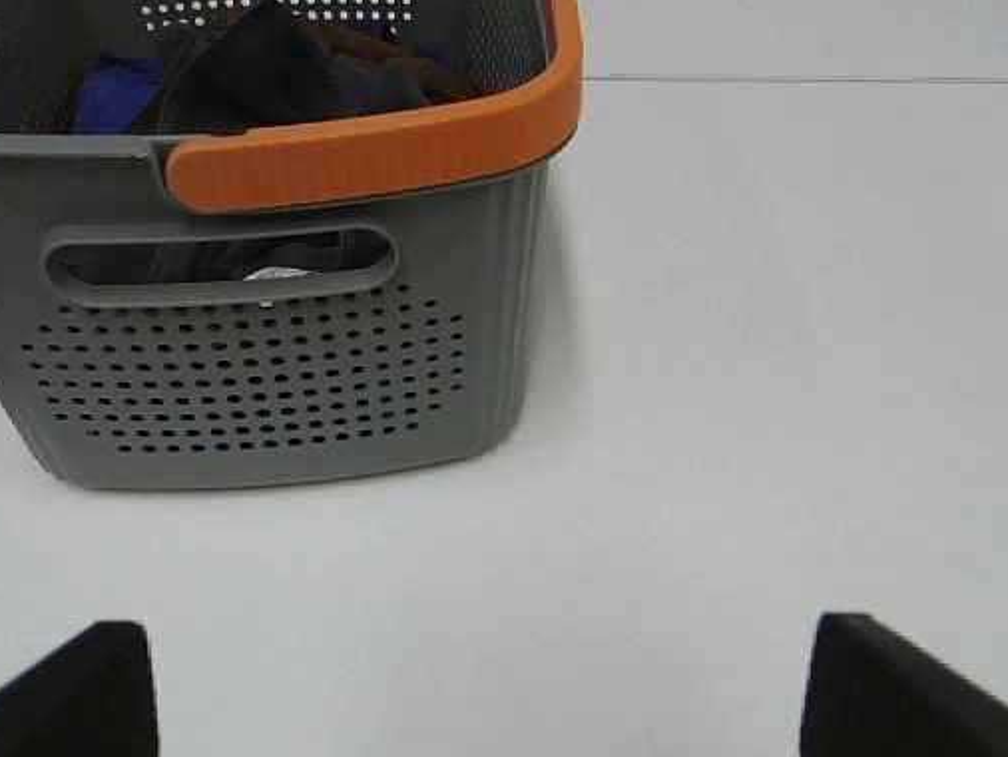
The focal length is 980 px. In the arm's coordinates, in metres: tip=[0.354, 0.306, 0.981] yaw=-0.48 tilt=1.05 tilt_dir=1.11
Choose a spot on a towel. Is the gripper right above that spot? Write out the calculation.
Towel: pixel (253, 62)
Spot straight below the gripper: below the picture
Offset right in the picture ≈ -0.113 m
Offset up in the picture ≈ 0.407 m
Picture right, in the arm's axes = (cos(yaw), sin(yaw)) = (cos(-0.48), sin(-0.48)) = (0.887, -0.462)
Picture up, in the arm's axes = (-sin(yaw), cos(yaw)) = (0.462, 0.887)
Move = offset right × picture right + offset up × picture up = -0.113 × (0.887, -0.462) + 0.407 × (0.462, 0.887) = (0.088, 0.413) m
New position = tip + move = (0.354, 0.306) + (0.088, 0.413) = (0.442, 0.719) m
Length of the move = √(0.088² + 0.413²) = 0.422 m
Lined up (within 0.02 m)? 0.422 ≥ 0.02, so no
